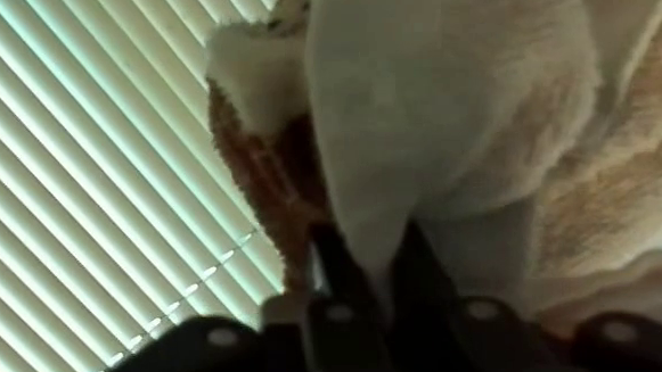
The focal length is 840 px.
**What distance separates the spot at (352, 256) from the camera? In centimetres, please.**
15.1 cm

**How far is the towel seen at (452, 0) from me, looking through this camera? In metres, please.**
0.138 m

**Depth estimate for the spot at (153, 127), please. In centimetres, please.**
61.4 cm

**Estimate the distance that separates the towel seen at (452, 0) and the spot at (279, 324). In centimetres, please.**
5.9 cm

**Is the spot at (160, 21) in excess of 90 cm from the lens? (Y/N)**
N

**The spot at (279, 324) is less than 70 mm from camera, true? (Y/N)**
N

